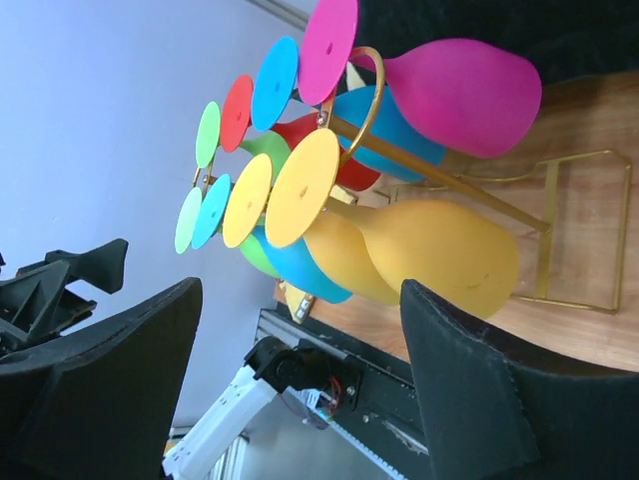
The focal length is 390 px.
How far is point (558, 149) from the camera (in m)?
0.446
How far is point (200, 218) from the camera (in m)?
0.388
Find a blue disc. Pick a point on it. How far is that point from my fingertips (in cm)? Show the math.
Where the fingertips would meet: at (299, 288), depth ≈ 14.9 cm
Blue disc: at (278, 72), depth ≈ 30.9 cm
Forward = object depth - fingertip depth = 30.9 - 14.9 = 16.0 cm
Right of the fingertips ≈ -2.4 cm
Down from the fingertips ≈ -15.1 cm
Distance = sqrt(forward^2 + right^2 + down^2) = sqrt(16.0^2 + (-2.4)^2 + (-15.1)^2) = 22.1 cm
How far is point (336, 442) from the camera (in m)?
0.664
